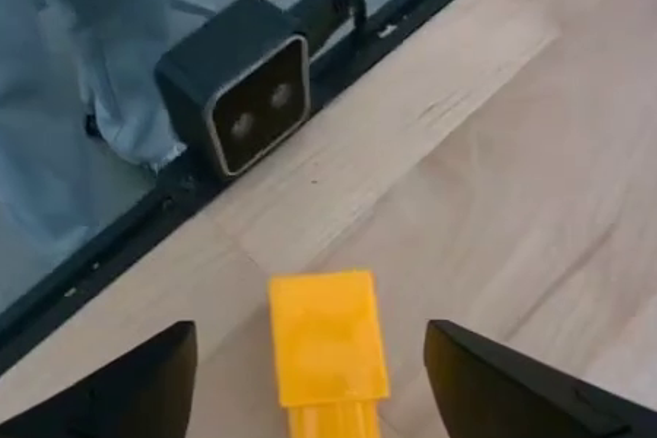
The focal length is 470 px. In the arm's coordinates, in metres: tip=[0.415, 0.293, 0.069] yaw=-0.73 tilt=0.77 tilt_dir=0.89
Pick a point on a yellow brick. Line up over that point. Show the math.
Yellow brick: at (327, 364)
Going straight down, the gripper lands at: (306, 362)
Offset right in the image ~ 0.006 m
Offset up in the image ~ 0.000 m
Image right, in the arm's axes = (cos(yaw), sin(yaw)) = (cos(-0.73), sin(-0.73)) = (0.745, -0.667)
Image up, in the arm's axes = (-sin(yaw), cos(yaw)) = (0.667, 0.745)
Move = offset right * image right + offset up * image up = 0.006 * (0.745, -0.667) + 0.000 * (0.667, 0.745) = (0.004, -0.004) m
Target = tip + move = (0.415, 0.293) + (0.004, -0.004) = (0.419, 0.289) m
Length of the move = sqrt(0.004**2 + (-0.004)**2) = 0.006 m
Already lined up (within 0.02 m)? 0.006 < 0.02, so yes
